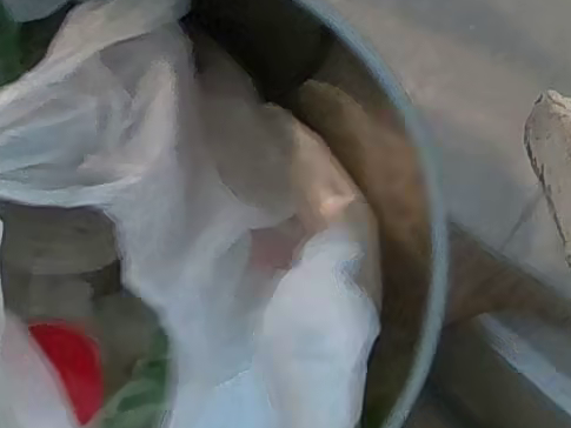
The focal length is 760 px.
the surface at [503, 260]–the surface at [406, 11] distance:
231 mm
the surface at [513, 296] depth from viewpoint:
684 mm
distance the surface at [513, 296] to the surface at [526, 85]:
181 mm
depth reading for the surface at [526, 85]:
630 mm
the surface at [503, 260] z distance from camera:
668 mm
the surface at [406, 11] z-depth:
571 mm
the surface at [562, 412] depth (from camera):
547 mm
